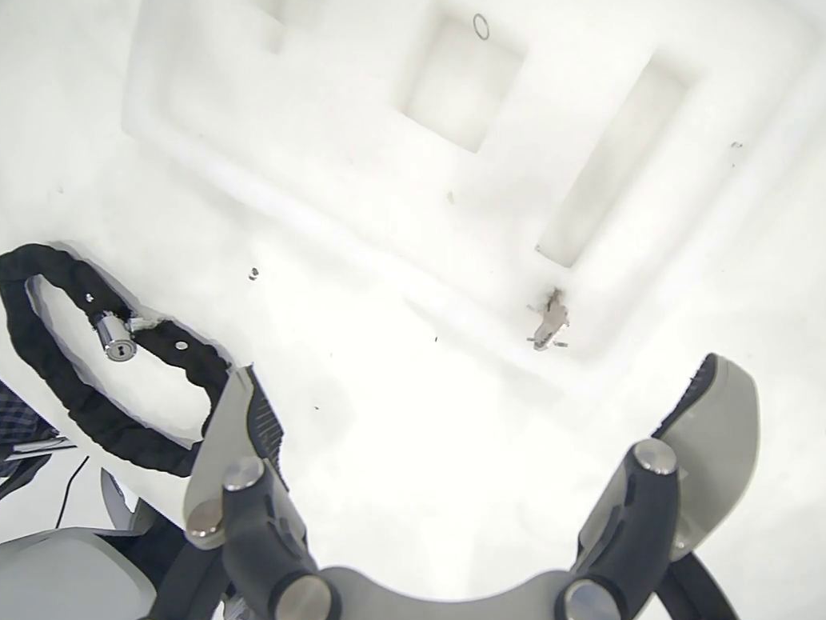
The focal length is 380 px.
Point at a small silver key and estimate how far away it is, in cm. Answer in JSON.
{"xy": [552, 321], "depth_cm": 19.9}
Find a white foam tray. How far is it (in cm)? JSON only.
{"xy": [226, 156], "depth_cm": 19.9}
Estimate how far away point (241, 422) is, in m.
0.099
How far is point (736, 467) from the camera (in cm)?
8.0
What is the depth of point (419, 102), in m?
0.181
